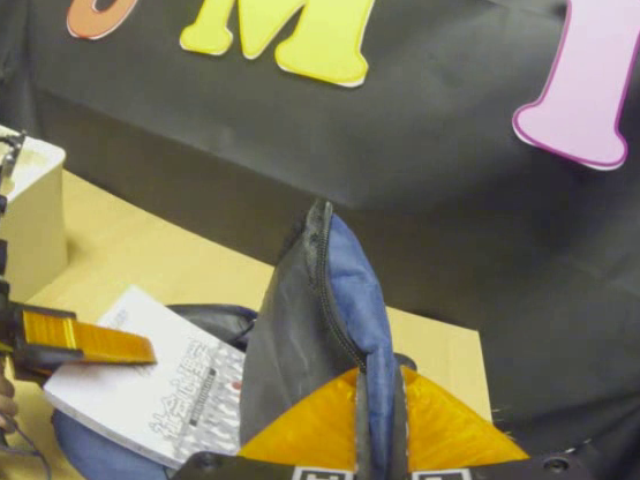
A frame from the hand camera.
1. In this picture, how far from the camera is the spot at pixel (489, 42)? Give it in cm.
40.9 centimeters
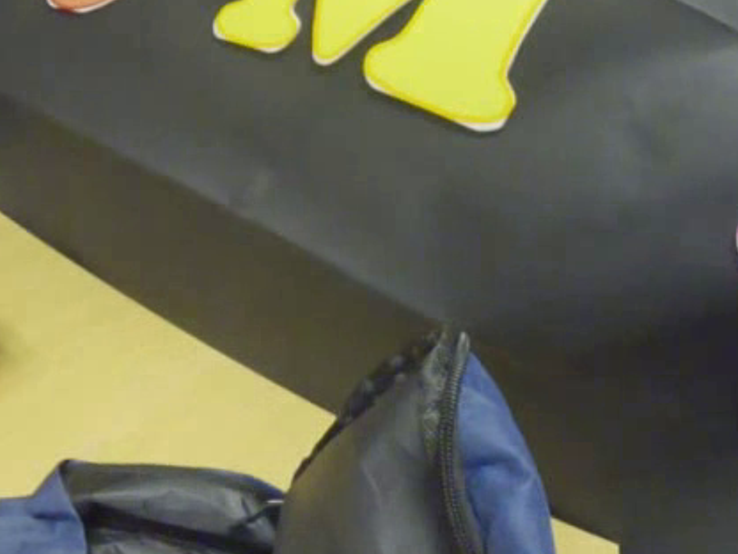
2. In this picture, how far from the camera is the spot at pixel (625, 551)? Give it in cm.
51.9 centimeters
